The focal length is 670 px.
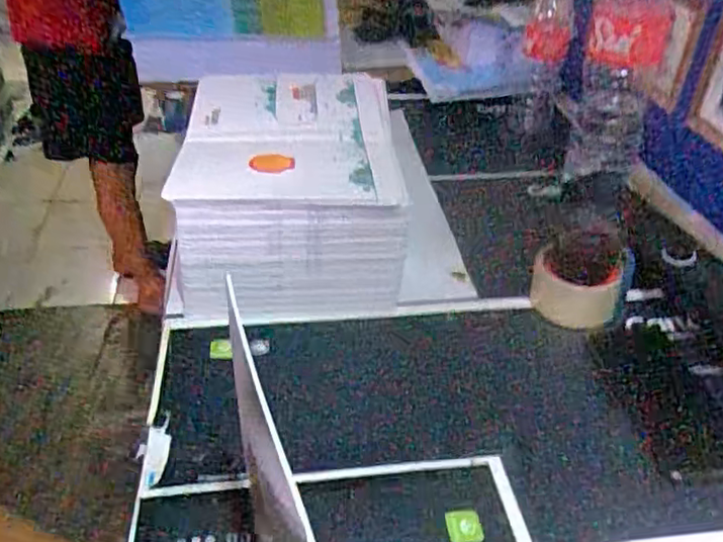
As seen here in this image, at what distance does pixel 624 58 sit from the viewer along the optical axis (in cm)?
78.0

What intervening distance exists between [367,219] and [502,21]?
63.2cm

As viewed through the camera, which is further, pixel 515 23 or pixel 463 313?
pixel 515 23

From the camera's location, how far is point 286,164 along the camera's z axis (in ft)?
2.147

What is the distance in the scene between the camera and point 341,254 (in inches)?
24.81

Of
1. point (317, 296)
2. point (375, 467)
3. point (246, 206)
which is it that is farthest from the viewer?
point (317, 296)

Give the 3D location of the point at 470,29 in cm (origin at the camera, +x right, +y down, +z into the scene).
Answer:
(18.1, -40.0, 111.3)

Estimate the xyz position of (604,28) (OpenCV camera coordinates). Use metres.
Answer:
(0.273, -0.273, 0.755)

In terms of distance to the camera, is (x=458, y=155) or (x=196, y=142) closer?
(x=196, y=142)

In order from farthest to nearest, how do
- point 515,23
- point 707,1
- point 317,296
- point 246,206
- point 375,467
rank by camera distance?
1. point 515,23
2. point 707,1
3. point 317,296
4. point 246,206
5. point 375,467

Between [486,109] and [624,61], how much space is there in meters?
0.296

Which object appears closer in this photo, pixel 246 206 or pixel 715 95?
pixel 246 206

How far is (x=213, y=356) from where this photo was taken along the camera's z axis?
0.633 metres

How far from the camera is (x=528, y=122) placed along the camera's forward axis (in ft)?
3.305

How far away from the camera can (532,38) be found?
98.4 cm

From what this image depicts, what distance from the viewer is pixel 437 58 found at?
1.247m

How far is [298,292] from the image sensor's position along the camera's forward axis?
2.147 ft

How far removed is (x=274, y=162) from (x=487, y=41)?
597mm

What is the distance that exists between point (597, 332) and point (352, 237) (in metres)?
0.261

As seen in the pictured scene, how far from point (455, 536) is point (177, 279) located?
1.130 ft

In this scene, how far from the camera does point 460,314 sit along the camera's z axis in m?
0.683

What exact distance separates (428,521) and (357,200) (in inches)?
10.61

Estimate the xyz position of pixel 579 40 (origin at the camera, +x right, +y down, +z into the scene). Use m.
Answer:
(0.309, -0.326, 0.950)
